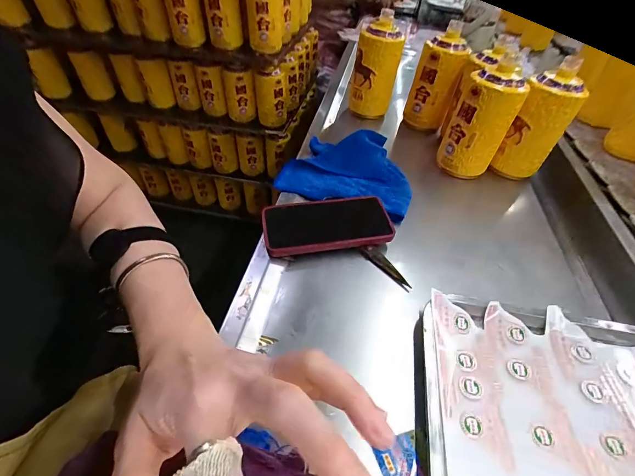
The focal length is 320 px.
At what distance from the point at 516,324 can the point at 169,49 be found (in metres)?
1.066

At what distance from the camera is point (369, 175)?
0.523 metres

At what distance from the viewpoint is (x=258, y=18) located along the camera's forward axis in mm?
793

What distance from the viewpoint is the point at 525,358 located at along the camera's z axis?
1.079 ft

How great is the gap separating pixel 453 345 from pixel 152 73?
110.7 centimetres

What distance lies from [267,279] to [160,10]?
86.5 centimetres

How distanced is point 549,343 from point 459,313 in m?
0.096

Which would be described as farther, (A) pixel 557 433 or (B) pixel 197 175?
(B) pixel 197 175

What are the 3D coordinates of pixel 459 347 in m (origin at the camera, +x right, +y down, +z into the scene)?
(0.146, 0.114, 0.331)

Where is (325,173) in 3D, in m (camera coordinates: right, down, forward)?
(0.013, -0.105, 0.524)

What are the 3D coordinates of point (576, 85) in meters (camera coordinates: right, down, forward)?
(0.401, -0.236, 0.497)

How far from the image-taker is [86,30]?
0.943 meters

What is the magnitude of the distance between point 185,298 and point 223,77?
86.0 centimetres

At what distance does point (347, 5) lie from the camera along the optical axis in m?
1.126

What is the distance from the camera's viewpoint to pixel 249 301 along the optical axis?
1.160ft

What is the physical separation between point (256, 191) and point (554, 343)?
1.041 metres

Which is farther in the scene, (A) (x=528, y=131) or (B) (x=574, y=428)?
(A) (x=528, y=131)

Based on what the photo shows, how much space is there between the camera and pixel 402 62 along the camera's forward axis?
989 millimetres

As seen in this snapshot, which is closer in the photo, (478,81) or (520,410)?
(520,410)

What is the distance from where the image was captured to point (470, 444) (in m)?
0.275

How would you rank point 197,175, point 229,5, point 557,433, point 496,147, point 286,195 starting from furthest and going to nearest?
point 197,175, point 229,5, point 496,147, point 286,195, point 557,433

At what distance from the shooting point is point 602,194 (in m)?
0.511

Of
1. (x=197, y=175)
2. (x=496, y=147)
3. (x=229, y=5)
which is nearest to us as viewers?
(x=496, y=147)
